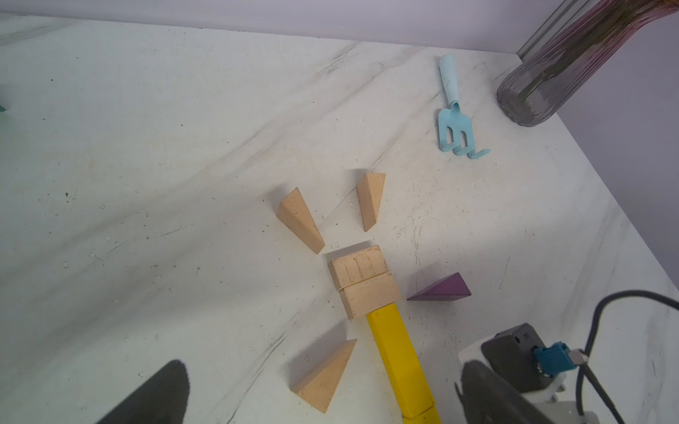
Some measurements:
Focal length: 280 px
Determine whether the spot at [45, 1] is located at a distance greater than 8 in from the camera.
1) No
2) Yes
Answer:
2
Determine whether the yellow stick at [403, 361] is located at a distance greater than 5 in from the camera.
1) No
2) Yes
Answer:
2
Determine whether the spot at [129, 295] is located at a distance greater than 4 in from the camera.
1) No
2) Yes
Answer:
2
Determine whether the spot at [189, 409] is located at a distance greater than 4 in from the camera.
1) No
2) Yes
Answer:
2
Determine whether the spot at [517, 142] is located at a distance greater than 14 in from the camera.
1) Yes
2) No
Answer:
1
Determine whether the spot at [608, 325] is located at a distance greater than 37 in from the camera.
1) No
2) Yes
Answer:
1
